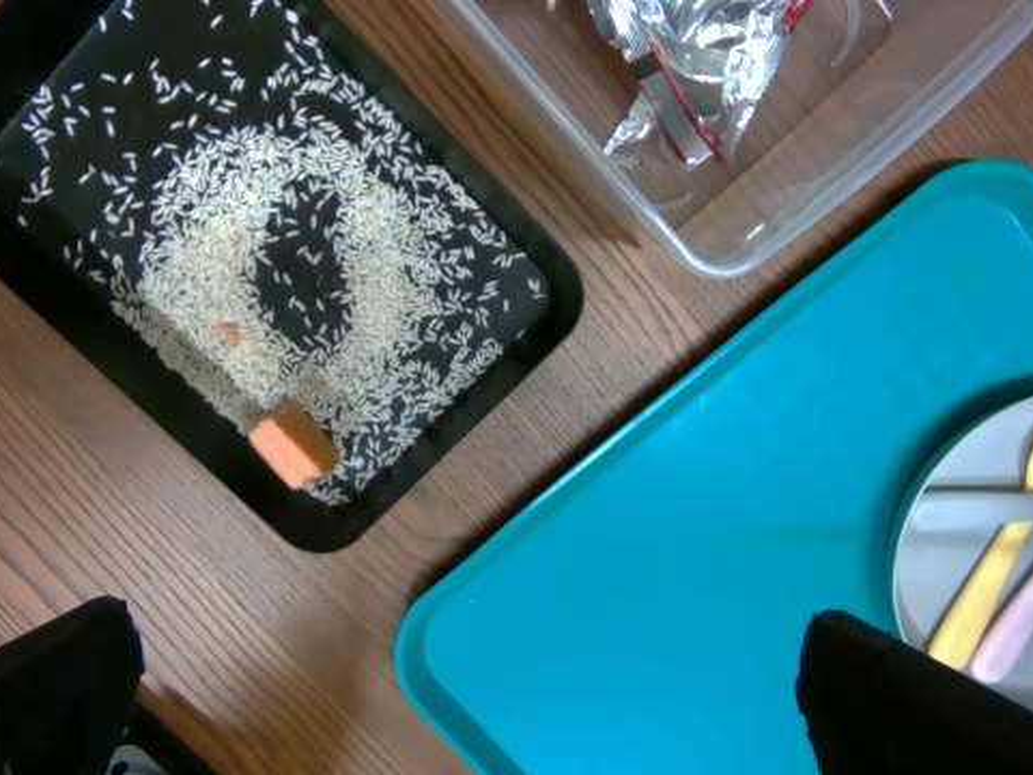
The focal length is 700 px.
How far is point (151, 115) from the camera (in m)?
0.332
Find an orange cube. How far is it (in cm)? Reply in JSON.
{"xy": [289, 440], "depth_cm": 32.2}
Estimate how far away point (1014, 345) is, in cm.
35.8
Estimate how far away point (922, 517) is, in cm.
36.6
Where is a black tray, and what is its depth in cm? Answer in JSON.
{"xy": [26, 39], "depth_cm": 30.7}
